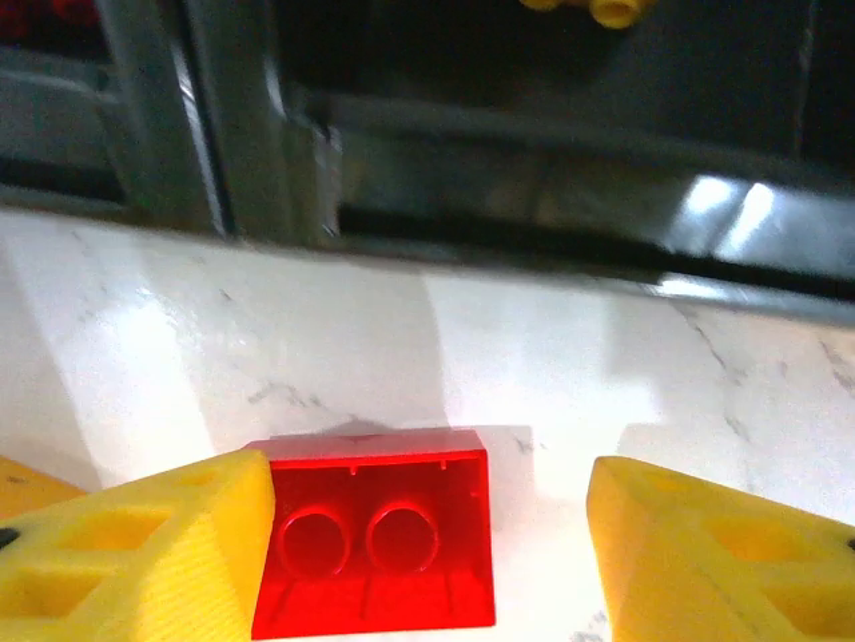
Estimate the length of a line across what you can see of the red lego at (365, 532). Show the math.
True span ≈ 3.9 cm
Edge pixels: (272, 538), (489, 526)
Span in the image = √((489 − 272)² + (538 − 526)²) = 217 px
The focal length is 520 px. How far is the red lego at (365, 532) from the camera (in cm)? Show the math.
Depth = focal length × true span ÷ span in the image = 520 × 3.9 ÷ 217 = 9.3 cm
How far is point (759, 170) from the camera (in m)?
0.072
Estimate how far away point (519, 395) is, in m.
0.116
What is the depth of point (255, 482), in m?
0.087
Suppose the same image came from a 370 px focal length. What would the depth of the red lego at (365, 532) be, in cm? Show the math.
Depth = focal length × true span ÷ span in the image = 370 × 3.9 ÷ 217 = 6.6 cm
